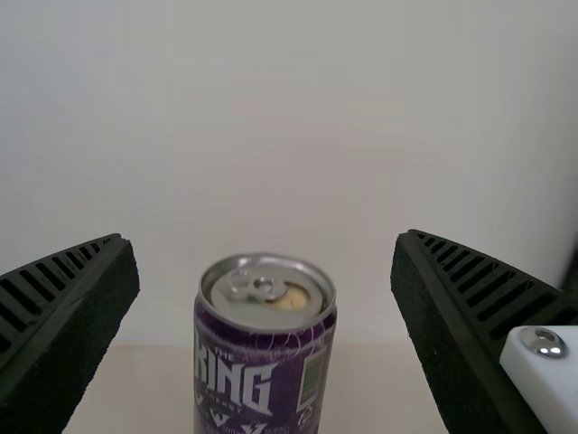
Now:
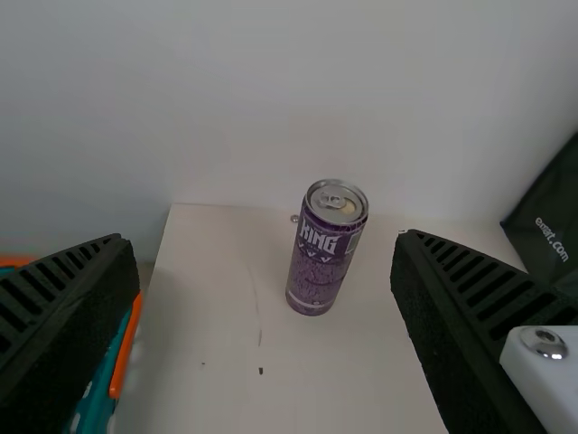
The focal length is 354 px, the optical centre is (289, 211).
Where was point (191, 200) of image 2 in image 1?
hidden
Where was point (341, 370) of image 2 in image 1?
out of view
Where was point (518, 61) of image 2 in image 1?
[505, 99]
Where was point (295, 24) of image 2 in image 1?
[199, 45]
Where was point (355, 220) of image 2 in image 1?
[308, 320]
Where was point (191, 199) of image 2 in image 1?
hidden
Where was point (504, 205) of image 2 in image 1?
hidden
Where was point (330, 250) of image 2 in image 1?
[261, 405]
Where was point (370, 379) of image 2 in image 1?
out of view
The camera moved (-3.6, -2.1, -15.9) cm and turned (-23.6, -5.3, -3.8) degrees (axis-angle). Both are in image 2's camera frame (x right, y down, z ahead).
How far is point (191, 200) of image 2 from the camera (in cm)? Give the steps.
In image 1: hidden, so can't triangulate
Depth by eye ≈ 48.1 cm
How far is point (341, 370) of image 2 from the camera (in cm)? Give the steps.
In image 1: out of view, so can't triangulate
Depth by eye ≈ 35.3 cm
